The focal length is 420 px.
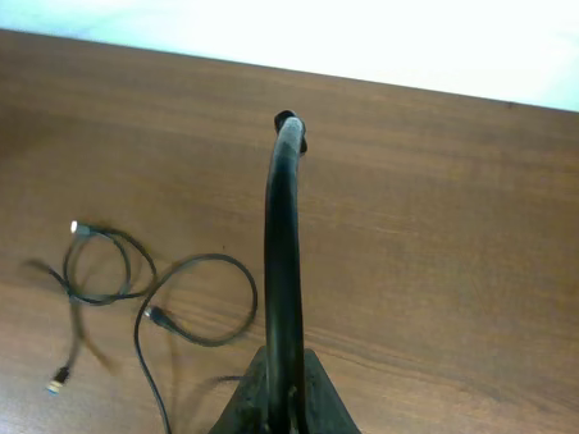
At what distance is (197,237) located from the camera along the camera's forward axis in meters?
0.58

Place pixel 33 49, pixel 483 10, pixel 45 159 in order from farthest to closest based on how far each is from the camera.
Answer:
1. pixel 33 49
2. pixel 45 159
3. pixel 483 10

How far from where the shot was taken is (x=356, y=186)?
590mm

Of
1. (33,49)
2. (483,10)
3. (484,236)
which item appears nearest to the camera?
(483,10)

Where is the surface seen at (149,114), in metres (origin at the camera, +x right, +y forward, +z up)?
(-0.223, 0.660, 0.163)

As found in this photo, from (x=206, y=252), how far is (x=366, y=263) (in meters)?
0.22

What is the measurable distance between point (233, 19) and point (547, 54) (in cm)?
42.7

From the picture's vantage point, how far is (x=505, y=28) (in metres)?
0.51

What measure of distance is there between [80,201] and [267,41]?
0.37 m

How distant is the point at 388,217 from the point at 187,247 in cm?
28.0

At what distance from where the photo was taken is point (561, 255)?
0.54 metres

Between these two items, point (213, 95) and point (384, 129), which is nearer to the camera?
point (384, 129)

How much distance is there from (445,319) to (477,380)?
0.254 feet

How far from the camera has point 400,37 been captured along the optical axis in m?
0.56

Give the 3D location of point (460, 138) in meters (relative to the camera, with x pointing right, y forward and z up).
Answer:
(0.250, 0.606, 0.114)

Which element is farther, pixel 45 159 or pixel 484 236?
pixel 45 159

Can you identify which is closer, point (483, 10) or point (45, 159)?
point (483, 10)

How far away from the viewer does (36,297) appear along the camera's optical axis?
22.16 inches

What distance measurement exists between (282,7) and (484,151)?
35.0cm

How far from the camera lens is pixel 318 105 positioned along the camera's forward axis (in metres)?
0.64

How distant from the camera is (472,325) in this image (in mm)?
511

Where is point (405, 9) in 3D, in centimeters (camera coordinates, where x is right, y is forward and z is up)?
(14.6, 51.9, 26.1)

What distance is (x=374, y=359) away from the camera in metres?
0.51
